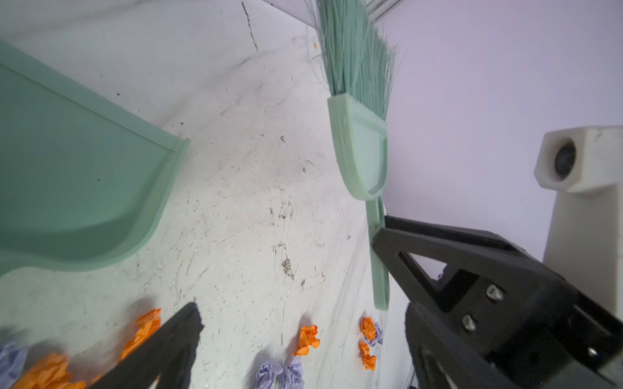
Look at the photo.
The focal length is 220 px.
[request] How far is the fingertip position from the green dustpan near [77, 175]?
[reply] 19 cm.
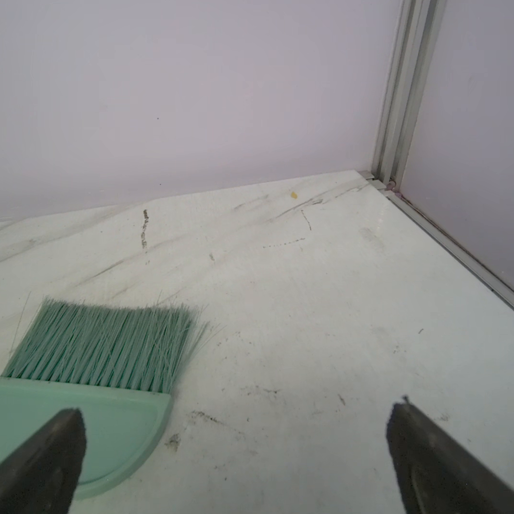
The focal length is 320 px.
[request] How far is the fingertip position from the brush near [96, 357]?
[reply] 17 cm.
